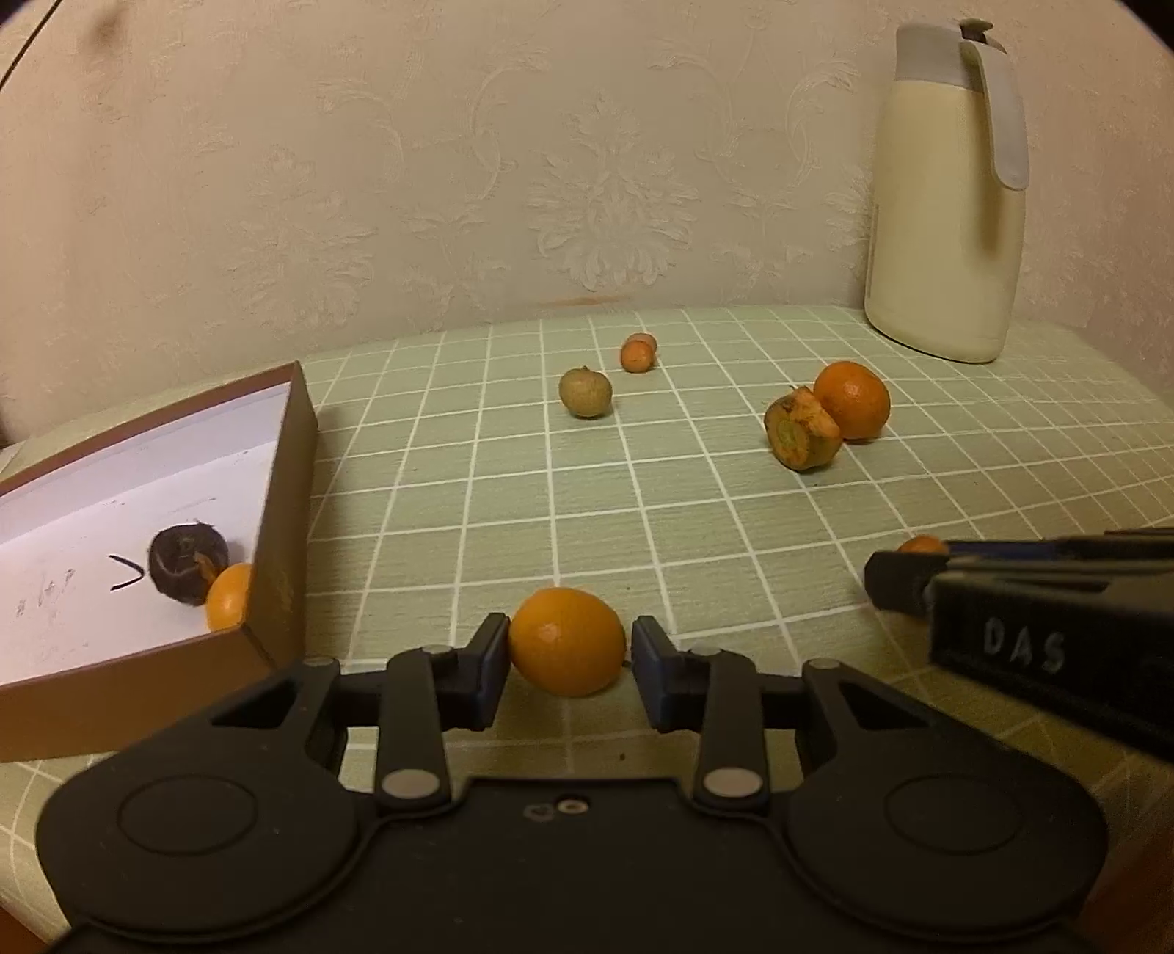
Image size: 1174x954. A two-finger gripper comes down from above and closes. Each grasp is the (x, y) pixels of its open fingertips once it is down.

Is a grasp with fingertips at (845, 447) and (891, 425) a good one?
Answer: No

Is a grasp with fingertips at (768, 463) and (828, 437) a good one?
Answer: Yes

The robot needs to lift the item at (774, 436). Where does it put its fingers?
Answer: [[740, 420], [834, 494]]

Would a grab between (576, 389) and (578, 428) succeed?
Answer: Yes

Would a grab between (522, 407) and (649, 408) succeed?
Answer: Yes

